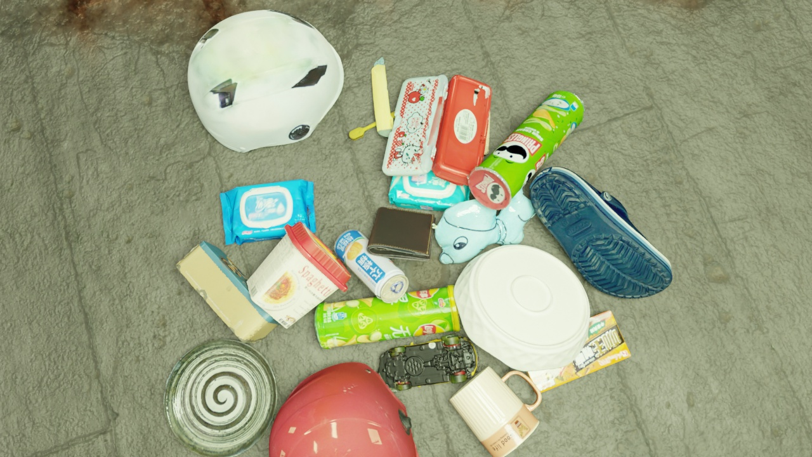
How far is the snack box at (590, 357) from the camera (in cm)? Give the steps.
Edge pixels: (527, 373), (621, 332)
Actual size ≈ 15.4 cm
Size in the image = √((621 − 527)² + (373 − 332)²) = 103 px
Focal length ≈ 580 px
Distance = focal length × actual size ÷ size in the image = 580 × 15.4 ÷ 103 = 86.7 cm
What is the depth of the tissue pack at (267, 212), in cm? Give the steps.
Edge pixels: (222, 217), (314, 206)
Actual size ≈ 15.1 cm
Size in the image = √((314 − 222)² + (217 − 206)²) = 93 px
Distance = focal length × actual size ÷ size in the image = 580 × 15.1 ÷ 93 = 94.2 cm
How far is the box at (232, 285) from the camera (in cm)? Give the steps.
Edge pixels: (191, 250), (267, 335)
Actual size ≈ 17.7 cm
Size in the image = √((267 − 191)² + (335 − 250)²) = 114 px
Distance = focal length × actual size ÷ size in the image = 580 × 17.7 ÷ 114 = 90.1 cm
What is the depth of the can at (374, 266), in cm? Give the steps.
Edge pixels: (340, 235), (402, 296)
Actual size ≈ 13.3 cm
Size in the image = √((402 − 340)² + (296 − 235)²) = 87 px
Distance = focal length × actual size ÷ size in the image = 580 × 13.3 ÷ 87 = 88.7 cm
